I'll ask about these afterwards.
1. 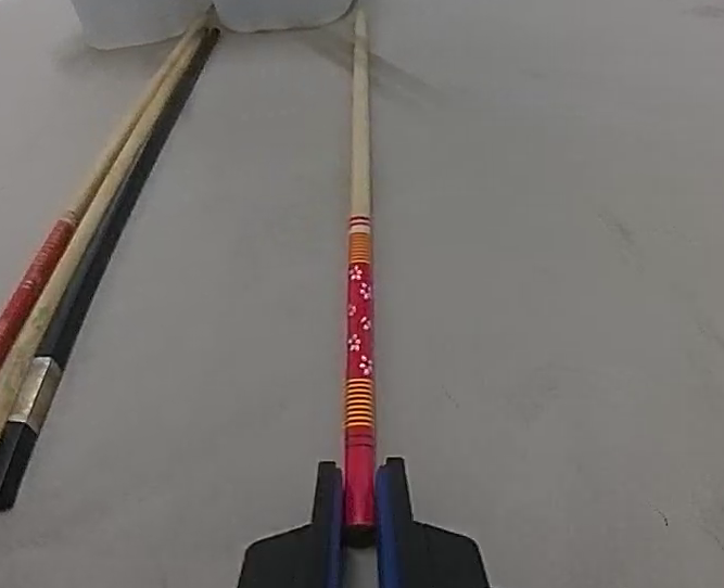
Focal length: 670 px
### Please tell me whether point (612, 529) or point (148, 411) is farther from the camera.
point (148, 411)

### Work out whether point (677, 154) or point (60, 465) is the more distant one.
point (677, 154)

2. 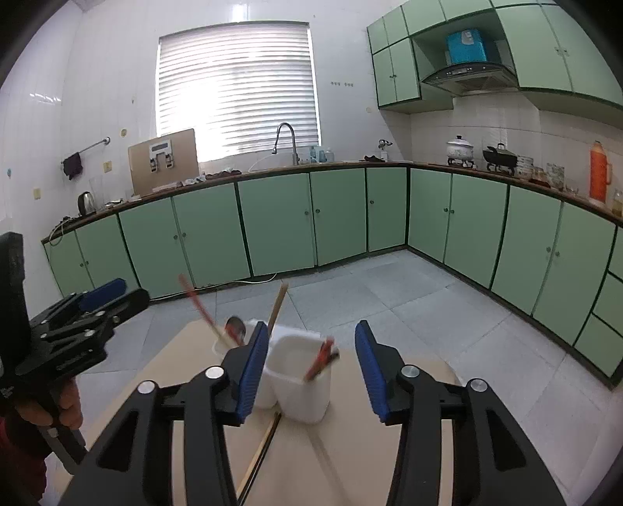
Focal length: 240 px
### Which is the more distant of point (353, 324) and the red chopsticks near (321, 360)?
point (353, 324)

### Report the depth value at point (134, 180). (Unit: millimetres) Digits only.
1321

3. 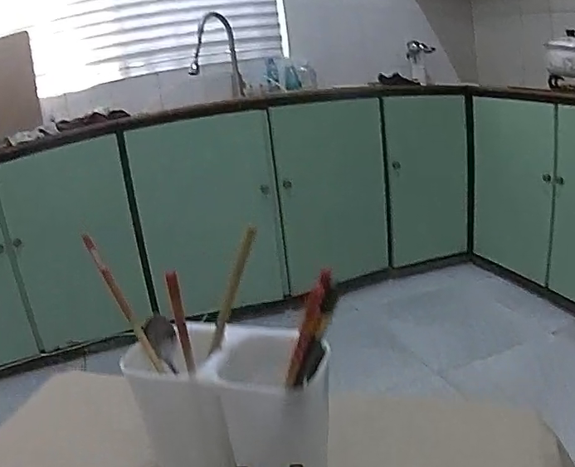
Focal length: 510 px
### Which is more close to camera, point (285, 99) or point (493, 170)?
point (285, 99)

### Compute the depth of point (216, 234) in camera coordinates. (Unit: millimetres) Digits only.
1744

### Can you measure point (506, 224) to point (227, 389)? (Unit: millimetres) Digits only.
1892

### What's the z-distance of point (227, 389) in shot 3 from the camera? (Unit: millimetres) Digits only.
323

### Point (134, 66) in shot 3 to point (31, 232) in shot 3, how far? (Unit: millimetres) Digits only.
896

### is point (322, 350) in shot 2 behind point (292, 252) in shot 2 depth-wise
No

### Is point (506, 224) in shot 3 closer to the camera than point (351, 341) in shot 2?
No

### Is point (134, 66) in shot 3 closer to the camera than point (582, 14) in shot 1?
No

